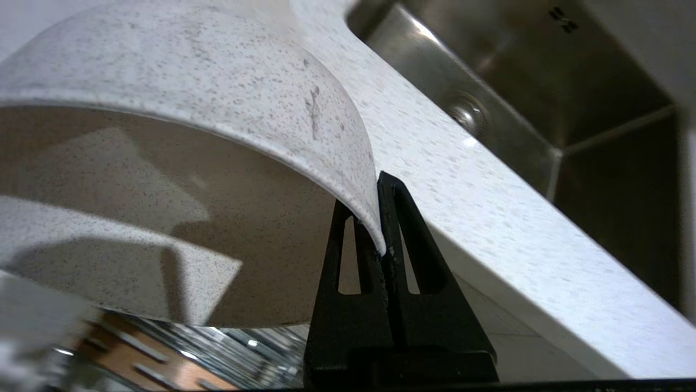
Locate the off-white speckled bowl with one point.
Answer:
(191, 108)

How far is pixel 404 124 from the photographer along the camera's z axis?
29.2cm

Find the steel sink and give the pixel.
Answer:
(543, 81)
